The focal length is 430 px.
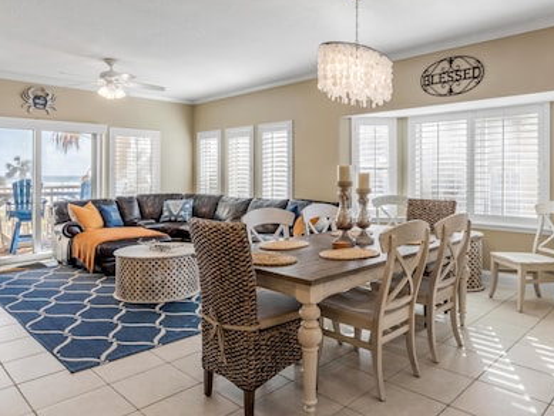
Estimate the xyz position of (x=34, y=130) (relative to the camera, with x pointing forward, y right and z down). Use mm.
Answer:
(6555, -3624, -1182)

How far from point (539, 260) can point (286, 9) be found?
3.35 metres

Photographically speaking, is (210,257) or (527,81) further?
(527,81)

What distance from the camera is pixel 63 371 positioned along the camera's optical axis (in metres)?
2.98

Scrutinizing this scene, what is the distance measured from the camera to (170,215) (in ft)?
23.8

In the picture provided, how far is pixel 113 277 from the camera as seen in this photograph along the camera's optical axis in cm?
547

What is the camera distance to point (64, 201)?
655 cm

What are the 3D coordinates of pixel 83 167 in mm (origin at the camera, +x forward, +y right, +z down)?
(7186, -3176, -686)

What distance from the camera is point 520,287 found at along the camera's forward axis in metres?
4.00

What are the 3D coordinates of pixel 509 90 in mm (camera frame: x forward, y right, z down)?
(4127, 2329, -1181)

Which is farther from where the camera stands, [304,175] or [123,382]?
[304,175]

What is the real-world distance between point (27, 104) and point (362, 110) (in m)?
4.89

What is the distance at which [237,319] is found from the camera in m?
2.33

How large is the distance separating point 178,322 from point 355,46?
2749 mm

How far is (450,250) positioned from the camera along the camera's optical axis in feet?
10.3

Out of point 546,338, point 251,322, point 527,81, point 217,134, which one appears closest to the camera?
point 251,322

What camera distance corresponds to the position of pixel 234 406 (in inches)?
98.8

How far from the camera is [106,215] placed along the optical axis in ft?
21.6

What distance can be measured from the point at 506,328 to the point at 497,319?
0.68 ft

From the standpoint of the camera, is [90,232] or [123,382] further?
[90,232]

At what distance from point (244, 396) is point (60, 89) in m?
6.09

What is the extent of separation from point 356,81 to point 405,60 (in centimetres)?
212

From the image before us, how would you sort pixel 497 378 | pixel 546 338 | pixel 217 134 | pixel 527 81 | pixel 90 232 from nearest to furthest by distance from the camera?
pixel 497 378
pixel 546 338
pixel 527 81
pixel 90 232
pixel 217 134
